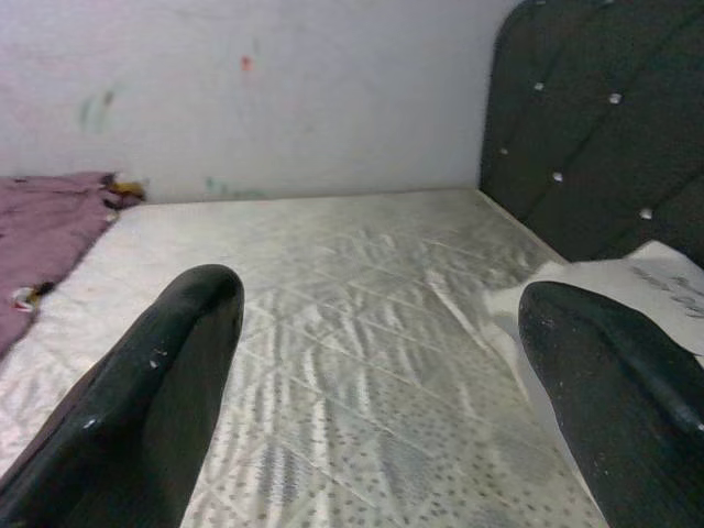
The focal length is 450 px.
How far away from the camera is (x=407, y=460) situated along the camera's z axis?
545 millimetres

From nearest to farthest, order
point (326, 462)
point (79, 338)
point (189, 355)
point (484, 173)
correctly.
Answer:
point (189, 355) → point (326, 462) → point (79, 338) → point (484, 173)

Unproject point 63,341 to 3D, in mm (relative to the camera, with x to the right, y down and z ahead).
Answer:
(-500, 133, 752)

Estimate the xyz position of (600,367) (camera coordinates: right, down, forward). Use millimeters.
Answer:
(41, 18, 75)

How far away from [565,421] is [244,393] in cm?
61.6

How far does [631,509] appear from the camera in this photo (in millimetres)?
67

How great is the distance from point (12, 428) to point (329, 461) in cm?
42.6

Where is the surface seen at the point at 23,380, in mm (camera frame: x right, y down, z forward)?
(-505, 176, 671)

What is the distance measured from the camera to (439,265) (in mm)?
993

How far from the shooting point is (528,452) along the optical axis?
559 mm

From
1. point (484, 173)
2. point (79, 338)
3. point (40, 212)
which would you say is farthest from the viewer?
point (484, 173)

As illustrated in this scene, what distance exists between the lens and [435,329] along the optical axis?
30.89 inches

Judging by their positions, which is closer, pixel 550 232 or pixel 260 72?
pixel 550 232

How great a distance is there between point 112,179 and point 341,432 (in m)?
1.083

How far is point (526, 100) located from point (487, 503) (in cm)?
96.1

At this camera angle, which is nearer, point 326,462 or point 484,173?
point 326,462

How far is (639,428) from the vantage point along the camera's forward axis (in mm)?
65

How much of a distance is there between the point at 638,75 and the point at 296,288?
73.0 centimetres

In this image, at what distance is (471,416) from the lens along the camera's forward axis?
24.06 inches

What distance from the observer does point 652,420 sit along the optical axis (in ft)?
0.205

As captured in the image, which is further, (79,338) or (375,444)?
(79,338)

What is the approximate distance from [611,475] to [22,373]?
838 mm

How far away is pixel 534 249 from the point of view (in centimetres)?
105.6
